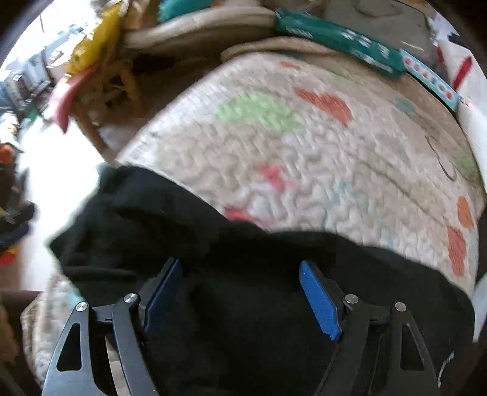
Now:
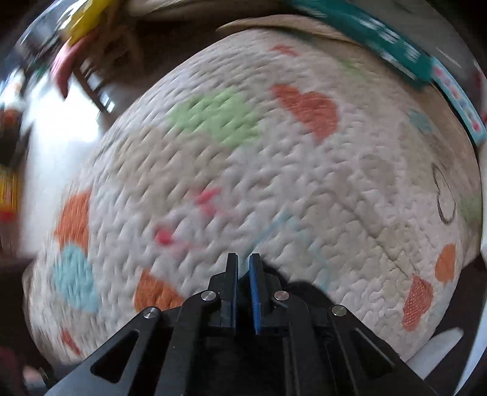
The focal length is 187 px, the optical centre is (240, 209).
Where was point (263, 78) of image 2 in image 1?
[282, 84]
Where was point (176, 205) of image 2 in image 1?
[245, 182]
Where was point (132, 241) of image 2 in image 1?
hidden
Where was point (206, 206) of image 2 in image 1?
[276, 180]
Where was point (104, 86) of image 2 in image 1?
[102, 126]
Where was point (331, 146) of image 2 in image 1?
[353, 129]
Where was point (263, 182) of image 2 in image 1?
[314, 160]
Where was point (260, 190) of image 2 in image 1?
[314, 165]
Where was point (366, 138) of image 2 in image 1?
[373, 122]
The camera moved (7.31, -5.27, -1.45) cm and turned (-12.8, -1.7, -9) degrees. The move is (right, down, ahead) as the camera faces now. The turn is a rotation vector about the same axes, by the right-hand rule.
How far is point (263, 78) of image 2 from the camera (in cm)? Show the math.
Match in image 1: (282, 84)
Lens distortion: too large to triangulate
Depth by eye ≈ 19.6 cm
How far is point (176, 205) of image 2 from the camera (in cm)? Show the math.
Match in image 1: (245, 182)
Lens distortion: small
With the camera's turn undone = (245, 182) rotated by (12.8, 1.7, 9) degrees = (259, 139)
Shift in x = 259 − 176 = 83 px
Pixels from centre = 259 − 240 = 19 px
Depth = (focal length × move right − pixels from centre × move ahead) / shift = (187 × 7.31 − 19 × (-1.45)) / 83 = (1366.97 − (-27.55)) / 83 = 1394.52 / 83 = 16.8 cm
